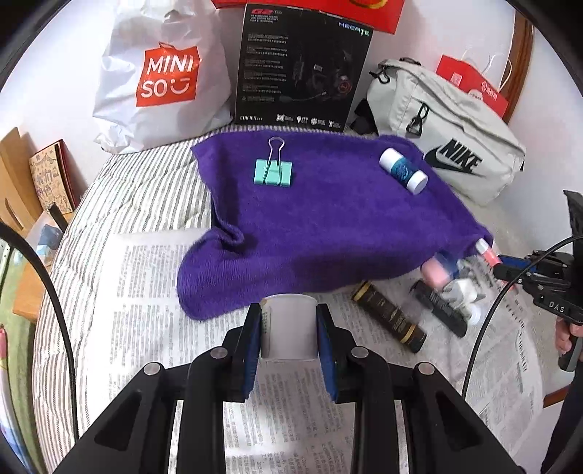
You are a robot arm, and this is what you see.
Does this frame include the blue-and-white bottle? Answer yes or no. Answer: yes
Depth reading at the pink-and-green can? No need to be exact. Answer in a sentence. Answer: I can't find the pink-and-green can in this picture.
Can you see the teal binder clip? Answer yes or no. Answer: yes
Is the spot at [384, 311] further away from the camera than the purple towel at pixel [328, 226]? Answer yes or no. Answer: no
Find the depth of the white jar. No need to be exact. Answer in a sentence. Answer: The photo places the white jar at a depth of 0.10 m.
